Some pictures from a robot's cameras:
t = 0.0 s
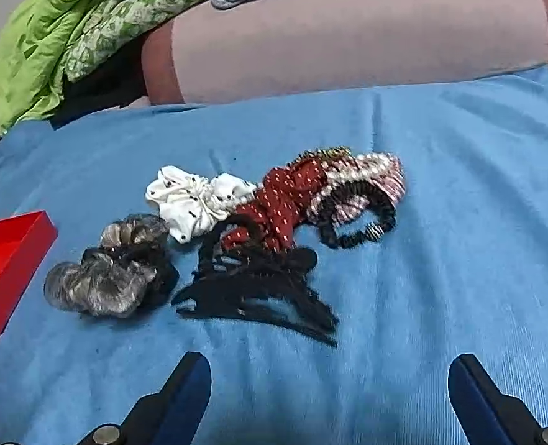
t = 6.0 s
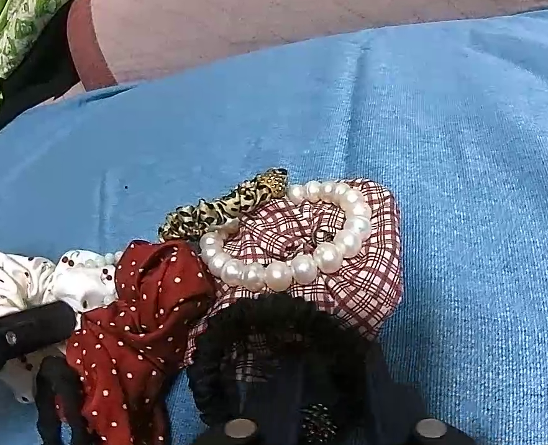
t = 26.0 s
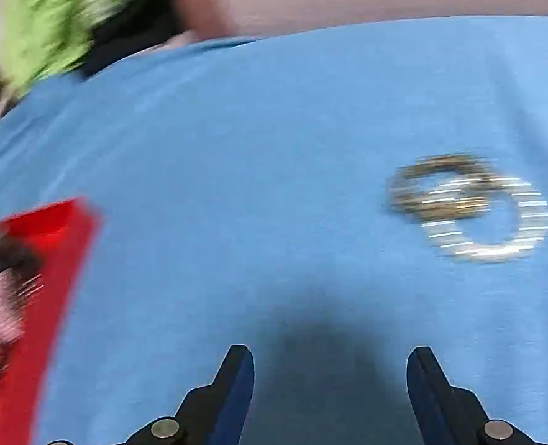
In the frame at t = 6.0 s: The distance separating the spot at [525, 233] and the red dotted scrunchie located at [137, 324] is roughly 5.8 in.
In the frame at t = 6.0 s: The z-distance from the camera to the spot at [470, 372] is 4.0 in.
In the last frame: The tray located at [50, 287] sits 10.2 in from the camera.
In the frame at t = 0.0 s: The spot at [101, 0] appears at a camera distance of 25.9 in.
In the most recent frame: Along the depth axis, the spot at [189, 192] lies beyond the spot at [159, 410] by 4.5 in.
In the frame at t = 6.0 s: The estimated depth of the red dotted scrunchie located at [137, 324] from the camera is 4.7 in.
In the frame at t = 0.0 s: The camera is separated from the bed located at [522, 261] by 8.5 in.
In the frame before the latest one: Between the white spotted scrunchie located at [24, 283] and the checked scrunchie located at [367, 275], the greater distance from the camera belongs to the white spotted scrunchie.
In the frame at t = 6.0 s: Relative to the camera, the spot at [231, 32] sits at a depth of 15.4 in.
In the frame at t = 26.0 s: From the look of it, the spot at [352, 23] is 18.3 in from the camera.
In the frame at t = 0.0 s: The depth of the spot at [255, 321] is 9.4 in.
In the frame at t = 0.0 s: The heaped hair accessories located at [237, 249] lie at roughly 10.6 in from the camera.
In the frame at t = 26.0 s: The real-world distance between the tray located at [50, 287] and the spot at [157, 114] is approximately 9.6 in.
